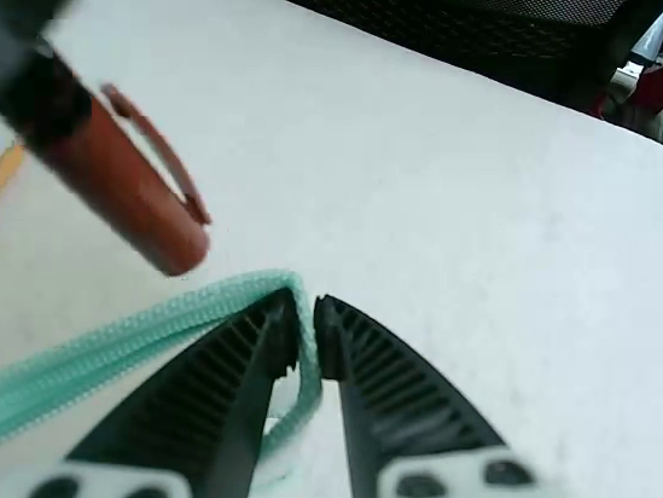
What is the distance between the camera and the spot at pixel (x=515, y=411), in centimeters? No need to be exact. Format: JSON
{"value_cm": 29}

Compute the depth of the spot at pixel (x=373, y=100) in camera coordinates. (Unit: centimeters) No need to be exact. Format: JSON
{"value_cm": 35}

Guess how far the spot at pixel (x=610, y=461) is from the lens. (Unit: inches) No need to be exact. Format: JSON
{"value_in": 11}

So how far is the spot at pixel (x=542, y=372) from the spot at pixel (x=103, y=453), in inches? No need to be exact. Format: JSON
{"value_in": 10}

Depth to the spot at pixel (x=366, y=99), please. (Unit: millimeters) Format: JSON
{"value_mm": 351}

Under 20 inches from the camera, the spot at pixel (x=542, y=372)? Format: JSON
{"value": true}

